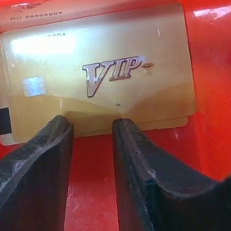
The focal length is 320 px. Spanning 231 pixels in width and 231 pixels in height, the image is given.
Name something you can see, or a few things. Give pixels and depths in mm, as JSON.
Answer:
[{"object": "red bin", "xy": [230, 14], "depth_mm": 103}, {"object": "gold VIP credit card", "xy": [99, 75], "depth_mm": 141}]

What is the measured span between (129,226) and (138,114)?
61 mm

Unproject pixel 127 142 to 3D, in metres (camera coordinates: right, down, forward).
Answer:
(0.004, 0.009, 0.110)

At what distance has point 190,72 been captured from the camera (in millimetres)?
142

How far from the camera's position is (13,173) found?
0.082m

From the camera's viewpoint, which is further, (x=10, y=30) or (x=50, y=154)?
(x=10, y=30)

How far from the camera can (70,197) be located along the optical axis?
0.529 ft

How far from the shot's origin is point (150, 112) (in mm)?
143

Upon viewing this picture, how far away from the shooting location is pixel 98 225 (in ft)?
0.544

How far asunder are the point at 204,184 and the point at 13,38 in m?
0.098

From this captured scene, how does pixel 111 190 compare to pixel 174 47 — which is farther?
pixel 111 190

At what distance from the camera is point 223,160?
0.130m

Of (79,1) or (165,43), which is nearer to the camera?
(79,1)

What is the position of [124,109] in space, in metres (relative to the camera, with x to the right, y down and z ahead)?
(0.004, -0.003, 0.143)

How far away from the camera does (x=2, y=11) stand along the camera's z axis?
0.102 m

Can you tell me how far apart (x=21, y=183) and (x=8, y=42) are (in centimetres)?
7.9

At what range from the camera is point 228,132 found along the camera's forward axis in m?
0.121
